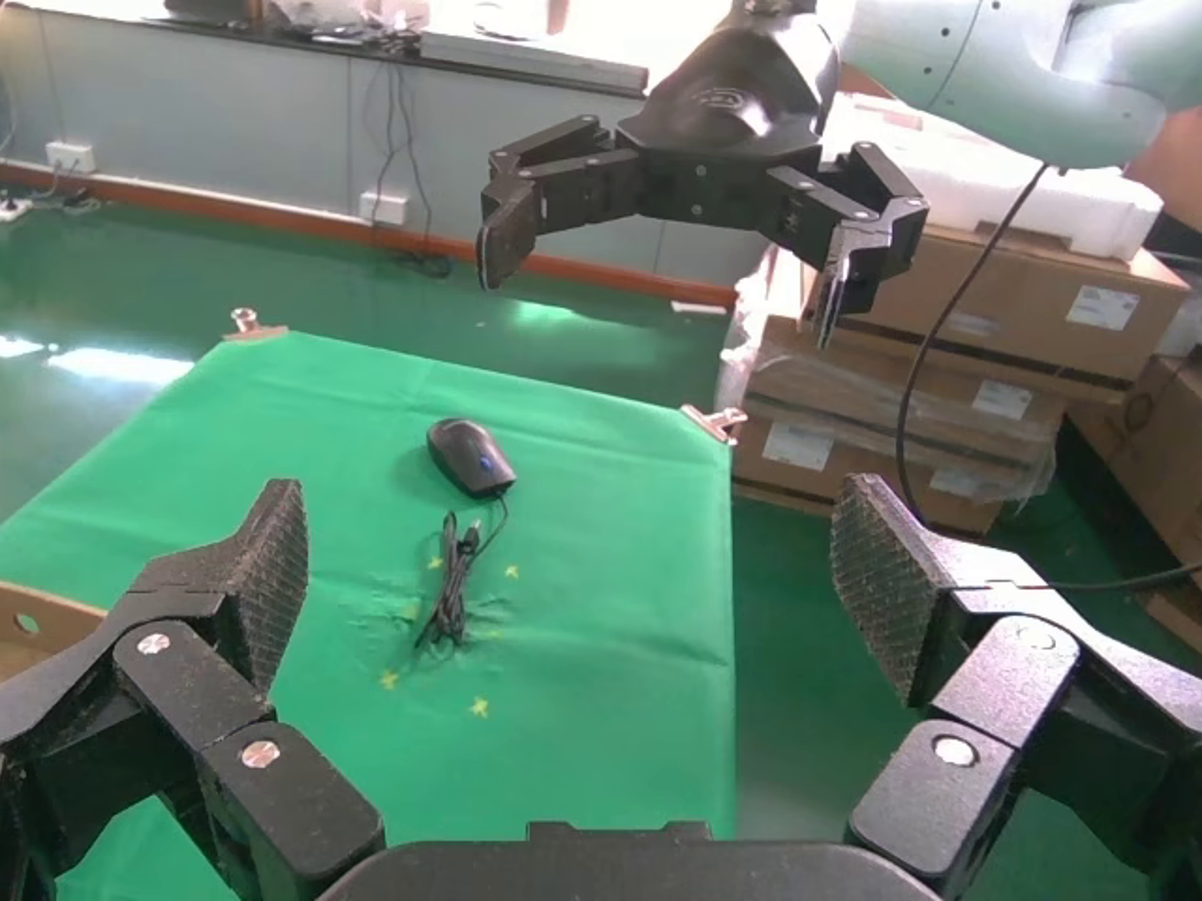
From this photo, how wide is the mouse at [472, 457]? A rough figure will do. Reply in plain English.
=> The real-world width of the mouse at [472, 457] is close to 6 centimetres.
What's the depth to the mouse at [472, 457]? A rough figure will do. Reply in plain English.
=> The mouse at [472, 457] has a depth from the camera of 76 centimetres.
